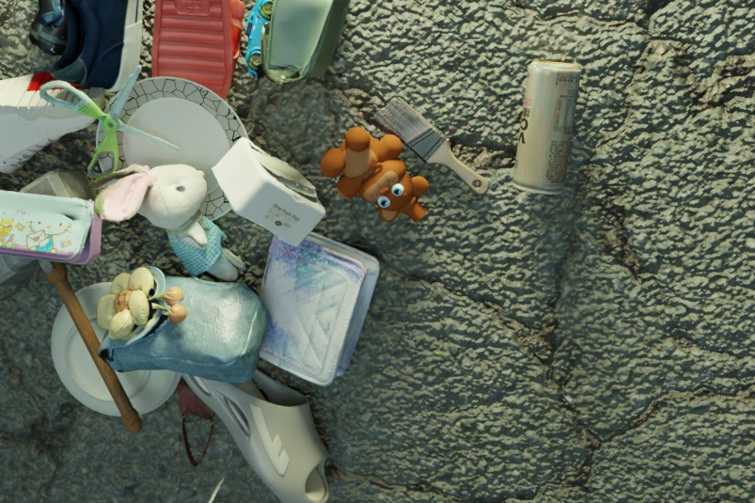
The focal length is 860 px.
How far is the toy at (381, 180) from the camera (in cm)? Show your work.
Edge pixels: (345, 135), (425, 215)
True span across the line of sight ~ 12.6 cm
Apparent span = sqrt((425 - 345)**2 + (215 - 135)**2) = 113 px
Depth = focal length * true span / apparent span = 860 * 12.6 / 113 = 95.9 cm
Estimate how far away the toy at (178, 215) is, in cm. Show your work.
Edge pixels: (96, 183), (239, 275)
True span across the line of sight ~ 19.5 cm
Apparent span = sqrt((239 - 96)**2 + (275 - 183)**2) = 170 px
Depth = focal length * true span / apparent span = 860 * 19.5 / 170 = 98.6 cm
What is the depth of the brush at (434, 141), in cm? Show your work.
Edge pixels: (384, 106), (487, 191)
True span across the line of sight ~ 14.9 cm
Apparent span = sqrt((487 - 384)**2 + (191 - 106)**2) = 134 px
Depth = focal length * true span / apparent span = 860 * 14.9 / 134 = 95.6 cm
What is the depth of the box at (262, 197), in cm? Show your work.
Edge pixels: (218, 161), (317, 223)
True span across the line of sight ~ 13.0 cm
Apparent span = sqrt((317 - 218)**2 + (223 - 161)**2) = 117 px
Depth = focal length * true span / apparent span = 860 * 13.0 / 117 = 95.6 cm
